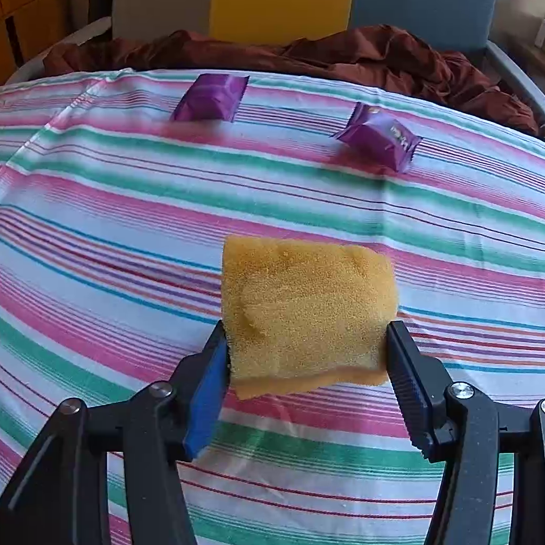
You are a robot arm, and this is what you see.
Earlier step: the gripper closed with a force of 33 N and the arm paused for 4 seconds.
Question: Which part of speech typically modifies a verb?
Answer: An adverb

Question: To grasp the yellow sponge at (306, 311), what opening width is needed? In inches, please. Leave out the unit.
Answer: 2.6

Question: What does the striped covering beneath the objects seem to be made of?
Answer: It seems to be made of woven fabric.

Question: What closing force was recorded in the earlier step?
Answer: 33 N

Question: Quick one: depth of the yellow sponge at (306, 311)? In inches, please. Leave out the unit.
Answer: 4.5

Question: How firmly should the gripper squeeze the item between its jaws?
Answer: Gently, as it appears soft

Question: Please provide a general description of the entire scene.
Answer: A black two-jawed gripper holds a yellowish, spongy block above a surface covered with a striped cloth. Two shiny purple packets lie farther back on the cloth. Behind them are a crumpled brown fabric and what appears to be a chair with coloured panels.

